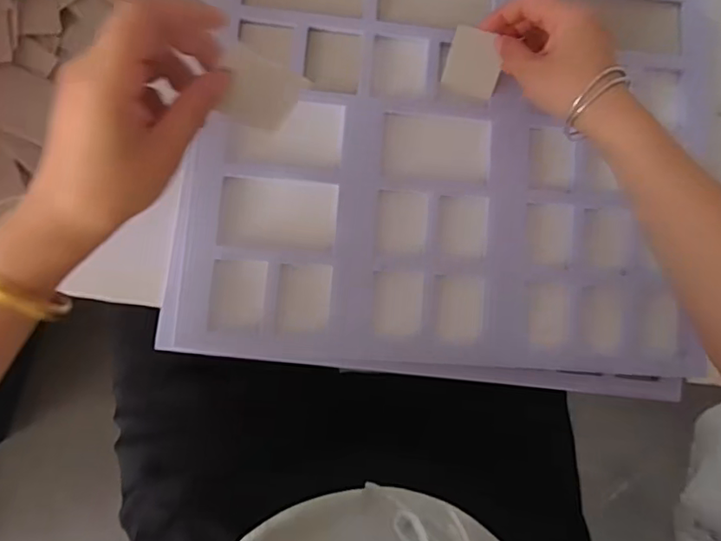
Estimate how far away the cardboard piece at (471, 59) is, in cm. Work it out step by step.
Endpoints: (483, 30), (462, 97)
Real size: about 5.7 cm
Size in the image = sqrt((483 - 462)^2 + (97 - 30)^2) = 70 px
Focal length: about 560 px
Distance = focal length * real size / size in the image = 560 * 5.7 / 70 = 45.6 cm
